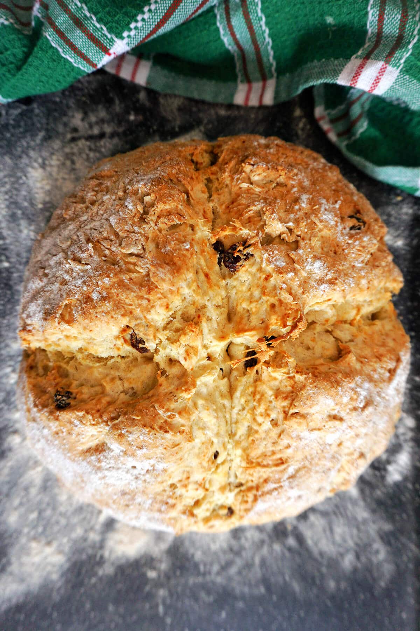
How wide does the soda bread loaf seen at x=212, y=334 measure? 20.0 cm
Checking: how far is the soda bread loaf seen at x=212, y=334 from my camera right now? 20.9 cm
